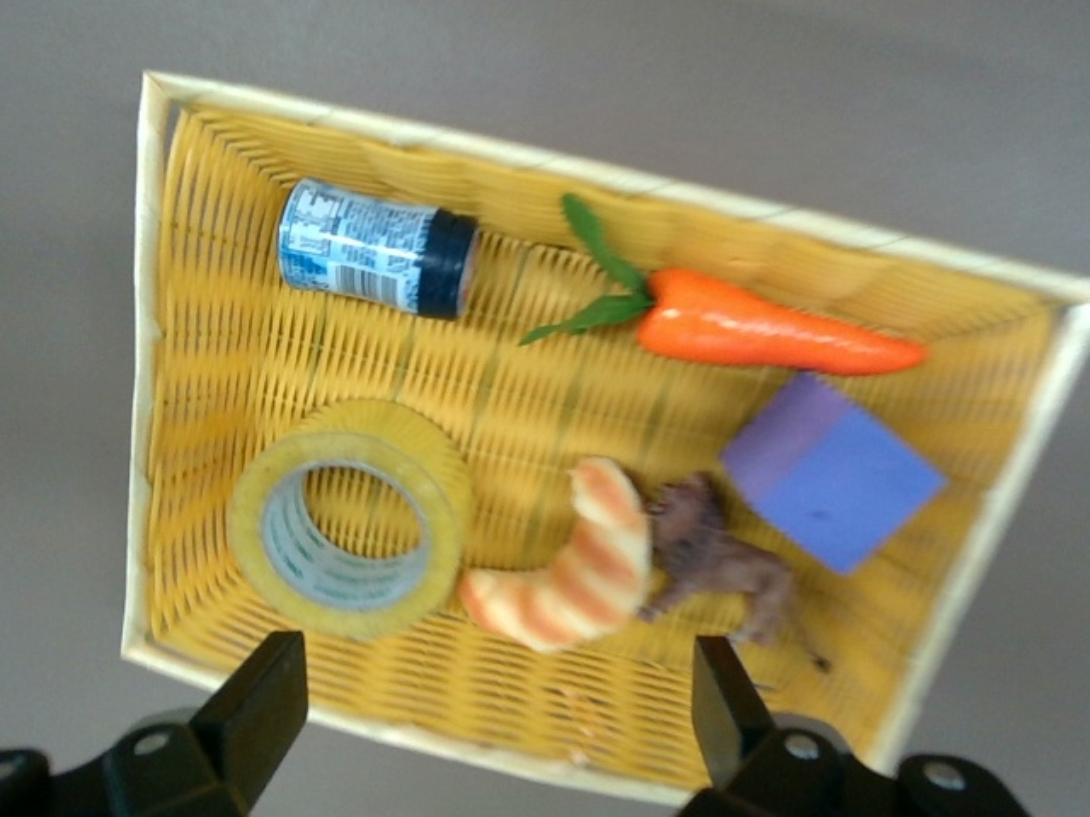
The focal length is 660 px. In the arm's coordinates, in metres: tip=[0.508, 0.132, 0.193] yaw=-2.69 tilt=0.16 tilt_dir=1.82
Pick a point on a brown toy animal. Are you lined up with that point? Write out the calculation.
Brown toy animal: at (722, 554)
Spot straight below the gripper: (536, 425)
Gap right in the image ≈ 0.095 m
Gap up in the image ≈ -0.061 m
Image right, in the arm's axes = (cos(yaw), sin(yaw)) = (cos(-2.69), sin(-2.69)) = (-0.900, -0.436)
Image up, in the arm's axes = (-sin(yaw), cos(yaw)) = (0.436, -0.900)
Move = gap right × image right + gap up × image up = 0.095 × (-0.900, -0.436) + (-0.061) × (0.436, -0.900) = (-0.112, 0.013) m
Goal = tip + move = (0.508, 0.132) + (-0.112, 0.013) = (0.396, 0.145) m
Distance to move = √((-0.112)² + 0.013²) = 0.113 m
Lined up (within 0.02 m)? 0.113 ≥ 0.02, so no
